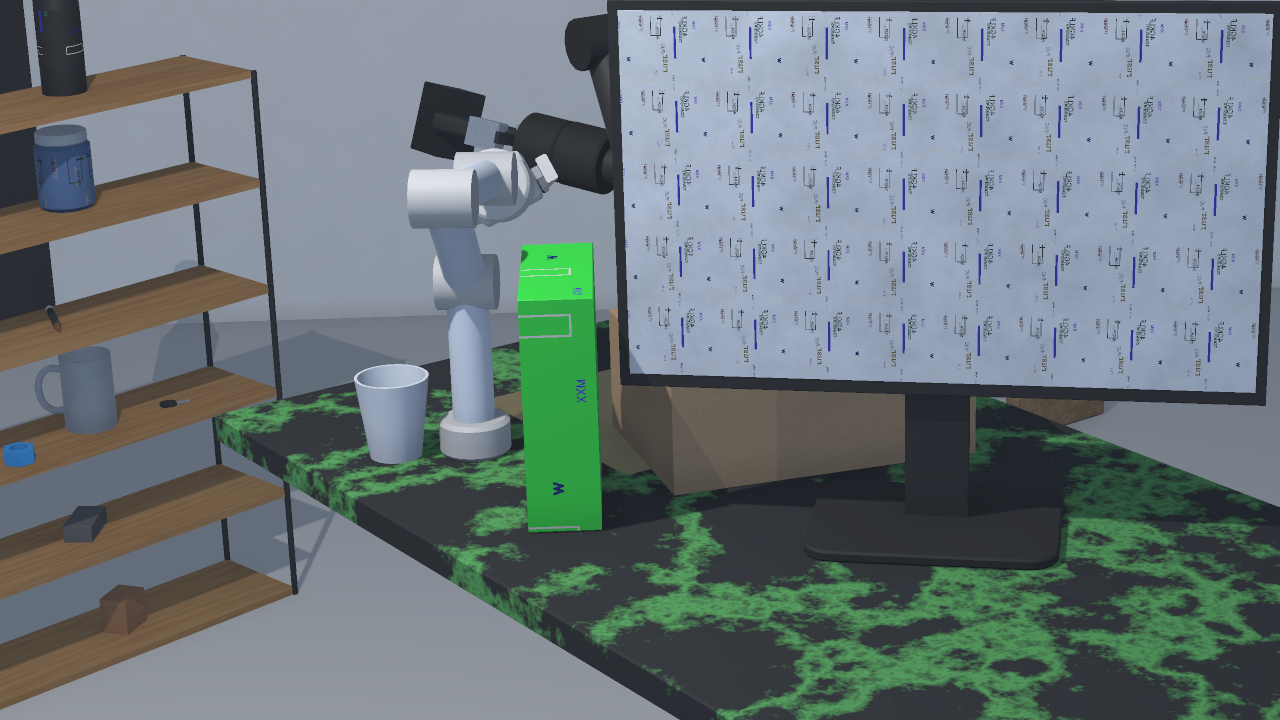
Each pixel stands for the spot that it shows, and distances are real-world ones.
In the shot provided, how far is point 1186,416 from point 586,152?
180.0 centimetres

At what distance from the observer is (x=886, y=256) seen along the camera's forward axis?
223.9cm

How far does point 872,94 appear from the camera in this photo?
219.6 centimetres

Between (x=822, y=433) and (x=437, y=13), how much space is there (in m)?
2.644

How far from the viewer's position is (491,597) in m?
2.252

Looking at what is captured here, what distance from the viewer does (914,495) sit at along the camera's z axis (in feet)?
7.598

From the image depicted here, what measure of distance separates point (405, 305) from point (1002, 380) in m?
2.951

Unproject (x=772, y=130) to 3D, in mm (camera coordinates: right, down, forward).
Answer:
(112, -195, 2222)

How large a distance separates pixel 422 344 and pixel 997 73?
9.400 feet

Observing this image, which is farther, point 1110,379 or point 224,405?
point 224,405

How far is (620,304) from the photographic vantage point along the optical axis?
2.298m

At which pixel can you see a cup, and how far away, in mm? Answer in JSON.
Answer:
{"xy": [393, 411], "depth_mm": 2485}

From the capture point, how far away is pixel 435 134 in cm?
308.1

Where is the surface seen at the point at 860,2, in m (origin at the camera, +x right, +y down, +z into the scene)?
(0.183, -0.296, 2.173)

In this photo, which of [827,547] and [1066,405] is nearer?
[827,547]

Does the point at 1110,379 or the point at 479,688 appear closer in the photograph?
the point at 1110,379

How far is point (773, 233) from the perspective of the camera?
7.385ft

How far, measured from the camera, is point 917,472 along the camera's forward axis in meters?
2.308

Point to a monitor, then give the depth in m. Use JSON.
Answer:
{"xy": [946, 224], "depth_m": 2.220}
